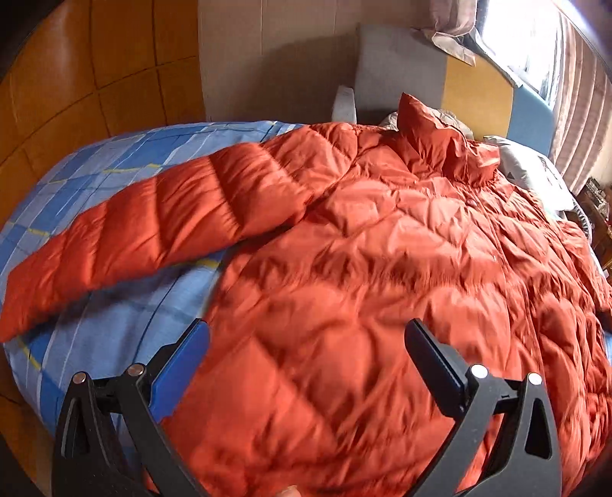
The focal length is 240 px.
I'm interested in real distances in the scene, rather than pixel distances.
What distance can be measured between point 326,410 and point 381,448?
3.7cm

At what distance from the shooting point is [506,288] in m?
0.151

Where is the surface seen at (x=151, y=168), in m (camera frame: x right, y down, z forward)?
(-0.231, -0.132, 0.283)

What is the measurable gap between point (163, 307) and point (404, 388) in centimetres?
16.3

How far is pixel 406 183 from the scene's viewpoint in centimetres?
24.4

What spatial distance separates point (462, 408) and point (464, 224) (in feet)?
0.675

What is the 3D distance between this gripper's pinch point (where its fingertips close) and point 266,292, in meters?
0.029

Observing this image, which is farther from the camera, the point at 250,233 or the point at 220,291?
the point at 250,233

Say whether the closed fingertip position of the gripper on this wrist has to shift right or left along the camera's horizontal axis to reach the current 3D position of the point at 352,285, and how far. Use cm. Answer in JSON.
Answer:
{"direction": "right", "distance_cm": 3.0}

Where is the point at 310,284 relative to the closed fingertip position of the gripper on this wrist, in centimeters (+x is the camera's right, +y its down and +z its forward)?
(0.3, -1.7, 1.7)

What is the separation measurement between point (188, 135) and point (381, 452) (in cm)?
48.4

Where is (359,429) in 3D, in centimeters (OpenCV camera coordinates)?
(2.7, 8.4, 9.0)

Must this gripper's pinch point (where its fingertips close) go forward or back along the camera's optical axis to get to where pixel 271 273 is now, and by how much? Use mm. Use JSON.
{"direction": "forward", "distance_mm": 23}

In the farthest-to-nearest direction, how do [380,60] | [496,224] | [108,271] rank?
[380,60] > [496,224] > [108,271]

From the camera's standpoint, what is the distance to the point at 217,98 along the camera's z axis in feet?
3.948

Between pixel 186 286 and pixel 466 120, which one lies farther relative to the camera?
pixel 466 120

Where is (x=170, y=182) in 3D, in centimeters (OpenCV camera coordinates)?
(-14.1, -7.6, 21.0)

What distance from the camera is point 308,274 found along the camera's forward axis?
153mm

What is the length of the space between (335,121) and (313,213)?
439 mm

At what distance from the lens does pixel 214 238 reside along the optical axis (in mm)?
169

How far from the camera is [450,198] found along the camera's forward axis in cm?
24.3

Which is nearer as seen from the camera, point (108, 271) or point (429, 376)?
point (429, 376)

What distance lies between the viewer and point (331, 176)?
0.726ft

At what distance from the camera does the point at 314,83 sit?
104.1cm

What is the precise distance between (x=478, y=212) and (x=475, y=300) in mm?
155

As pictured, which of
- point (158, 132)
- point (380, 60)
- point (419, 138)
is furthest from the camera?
point (380, 60)

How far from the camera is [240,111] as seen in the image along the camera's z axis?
125.6 cm
